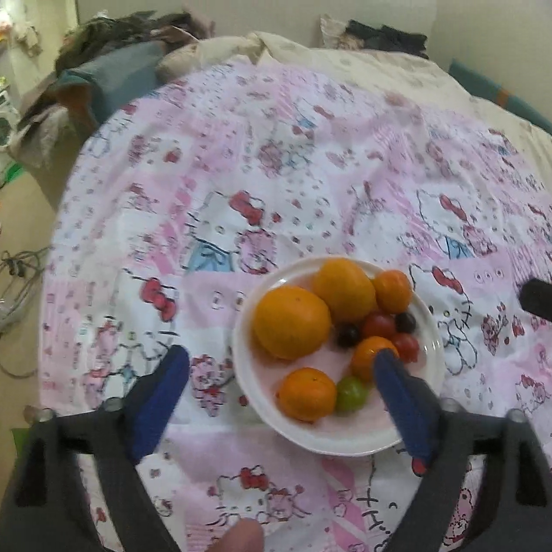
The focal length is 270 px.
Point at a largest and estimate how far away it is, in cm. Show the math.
Pixel: (291, 322)
Edge pixels: (261, 298), (318, 348)
Apparent span = sqrt((318 - 261)^2 + (348 - 298)^2) = 76 px
Physical span: about 6.2 cm
Depth = focal length * physical span / apparent span = 270 * 6.2 / 76 = 22.0 cm
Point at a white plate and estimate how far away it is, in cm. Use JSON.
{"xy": [431, 348], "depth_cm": 22.6}
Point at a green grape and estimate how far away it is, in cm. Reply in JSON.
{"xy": [351, 393], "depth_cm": 19.8}
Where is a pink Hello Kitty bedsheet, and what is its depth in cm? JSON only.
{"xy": [322, 174], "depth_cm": 36.1}
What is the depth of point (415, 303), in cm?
25.6
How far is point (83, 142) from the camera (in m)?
0.308
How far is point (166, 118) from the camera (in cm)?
36.0
